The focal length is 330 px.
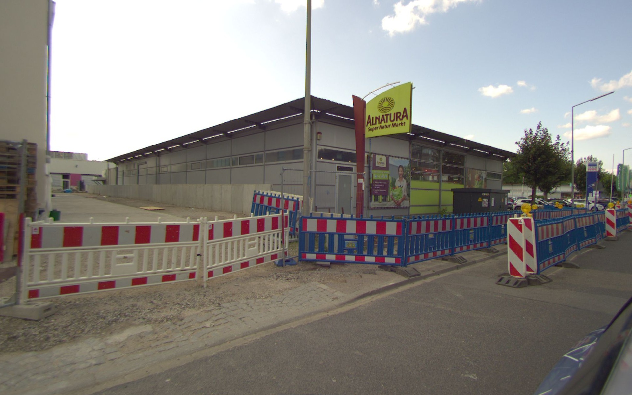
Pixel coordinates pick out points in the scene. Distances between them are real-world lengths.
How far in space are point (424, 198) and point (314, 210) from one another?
1241cm

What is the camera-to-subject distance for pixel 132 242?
4.56m

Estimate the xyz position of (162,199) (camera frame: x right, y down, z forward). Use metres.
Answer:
(-9.82, 0.37, 21.42)

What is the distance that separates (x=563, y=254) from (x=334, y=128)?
985 cm

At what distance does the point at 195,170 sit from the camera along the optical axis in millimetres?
24253

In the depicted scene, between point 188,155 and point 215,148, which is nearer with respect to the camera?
point 215,148

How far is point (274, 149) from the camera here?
16.5m

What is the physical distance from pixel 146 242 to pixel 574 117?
30543mm

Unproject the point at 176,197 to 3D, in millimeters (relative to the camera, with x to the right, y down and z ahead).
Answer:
(-8038, 183, 19372)

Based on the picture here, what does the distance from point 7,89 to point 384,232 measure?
32.4ft

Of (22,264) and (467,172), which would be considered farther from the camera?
(467,172)

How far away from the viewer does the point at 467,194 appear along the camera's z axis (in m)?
19.1

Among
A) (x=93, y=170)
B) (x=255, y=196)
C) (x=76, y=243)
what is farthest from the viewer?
(x=93, y=170)

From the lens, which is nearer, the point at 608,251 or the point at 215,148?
the point at 608,251

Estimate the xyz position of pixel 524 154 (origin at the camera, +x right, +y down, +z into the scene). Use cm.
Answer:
(1641, -292, 2526)

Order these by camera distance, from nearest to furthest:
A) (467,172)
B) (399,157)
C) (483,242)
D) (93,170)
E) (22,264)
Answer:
(22,264), (483,242), (399,157), (467,172), (93,170)

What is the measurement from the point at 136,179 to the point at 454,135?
109ft

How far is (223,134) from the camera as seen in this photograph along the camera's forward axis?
20249mm

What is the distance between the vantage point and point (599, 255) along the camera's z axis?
867 cm

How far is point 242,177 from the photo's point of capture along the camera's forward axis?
745 inches

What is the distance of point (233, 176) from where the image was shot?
1966 centimetres

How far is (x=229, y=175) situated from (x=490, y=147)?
18887 mm

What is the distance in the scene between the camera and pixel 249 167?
18.3 metres
